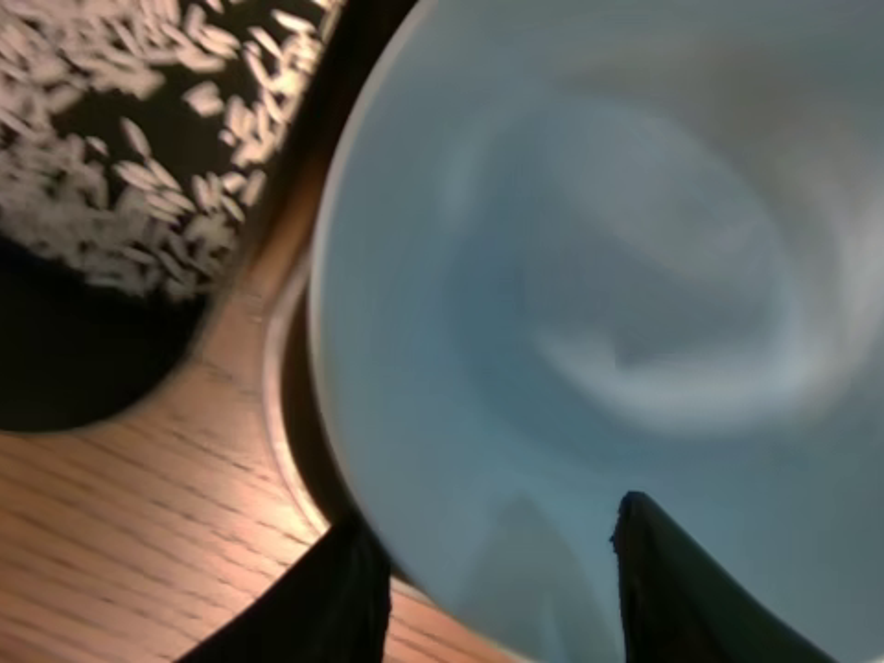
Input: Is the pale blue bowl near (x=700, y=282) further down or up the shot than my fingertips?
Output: Up.
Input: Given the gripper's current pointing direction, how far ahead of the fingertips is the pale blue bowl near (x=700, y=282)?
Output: 5 cm.
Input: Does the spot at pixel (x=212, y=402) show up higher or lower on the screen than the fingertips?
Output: Higher.
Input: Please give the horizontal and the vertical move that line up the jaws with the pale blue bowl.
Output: Right by 4 cm and up by 3 cm.
